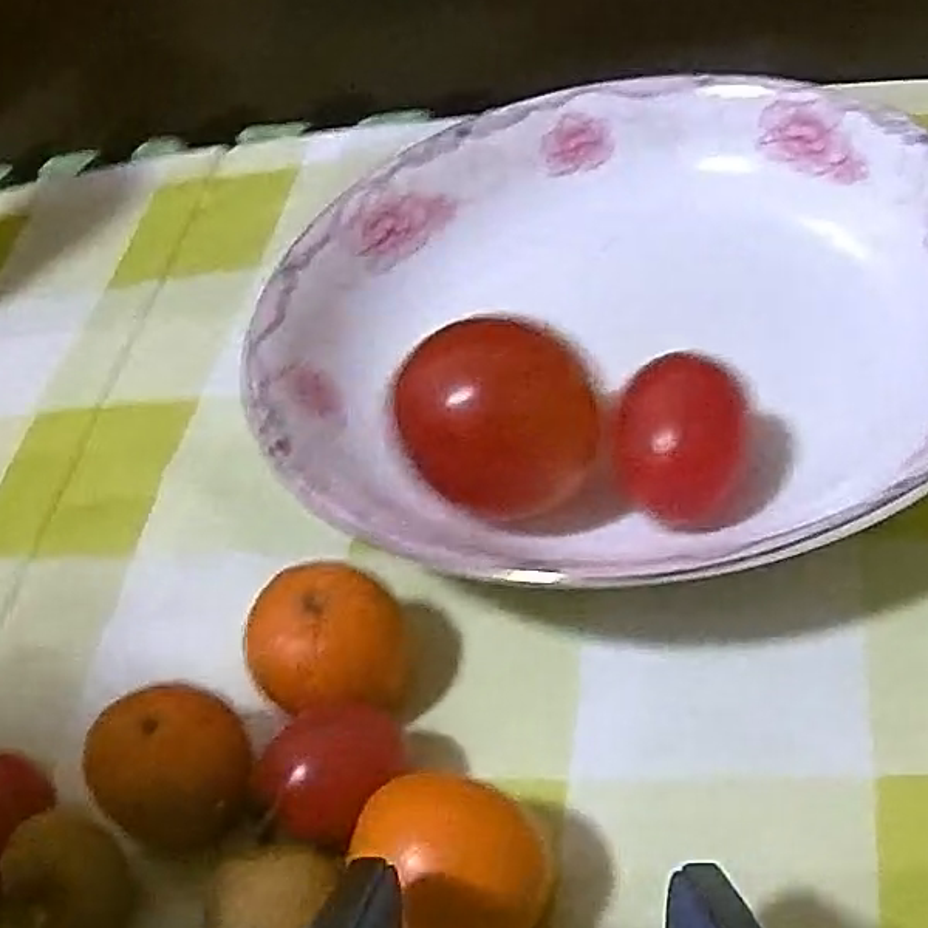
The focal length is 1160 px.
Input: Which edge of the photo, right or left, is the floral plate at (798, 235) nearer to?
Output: Right
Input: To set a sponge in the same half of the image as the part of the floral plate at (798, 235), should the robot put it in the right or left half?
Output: Right
